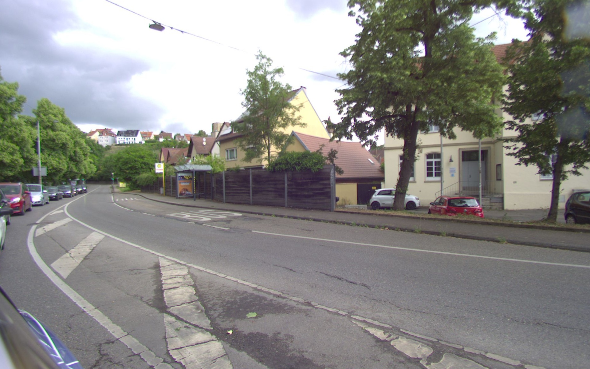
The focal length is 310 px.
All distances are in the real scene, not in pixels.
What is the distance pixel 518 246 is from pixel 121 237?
1002 centimetres

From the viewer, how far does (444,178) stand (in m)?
23.5

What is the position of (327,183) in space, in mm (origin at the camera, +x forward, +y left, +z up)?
(13844, -1667, -8)

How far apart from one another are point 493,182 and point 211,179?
20.9 meters

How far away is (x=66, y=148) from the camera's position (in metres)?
51.1

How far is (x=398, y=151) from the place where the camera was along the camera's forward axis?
24801 millimetres

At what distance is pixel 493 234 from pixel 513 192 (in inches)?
601

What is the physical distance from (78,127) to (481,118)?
7016 centimetres

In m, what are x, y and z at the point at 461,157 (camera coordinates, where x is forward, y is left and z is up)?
(22.91, -12.79, 1.89)

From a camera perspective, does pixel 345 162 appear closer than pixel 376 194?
No

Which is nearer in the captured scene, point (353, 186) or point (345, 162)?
point (353, 186)

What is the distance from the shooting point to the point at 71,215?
15.3m

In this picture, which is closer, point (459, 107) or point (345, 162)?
point (459, 107)

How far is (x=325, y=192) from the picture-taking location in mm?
13947

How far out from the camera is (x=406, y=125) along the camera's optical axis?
14.5 meters

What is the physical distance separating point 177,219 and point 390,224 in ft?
30.0

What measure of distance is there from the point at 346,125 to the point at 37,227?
13283 millimetres

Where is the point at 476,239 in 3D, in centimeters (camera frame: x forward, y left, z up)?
(760, -461, -134)

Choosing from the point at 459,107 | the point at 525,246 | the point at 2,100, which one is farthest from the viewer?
the point at 2,100

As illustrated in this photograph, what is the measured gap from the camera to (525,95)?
8688 millimetres

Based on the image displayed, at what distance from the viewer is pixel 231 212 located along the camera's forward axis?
15543 mm

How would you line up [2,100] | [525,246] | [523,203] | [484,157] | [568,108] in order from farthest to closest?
[2,100] → [484,157] → [523,203] → [568,108] → [525,246]

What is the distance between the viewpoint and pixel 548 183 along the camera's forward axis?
19087 mm
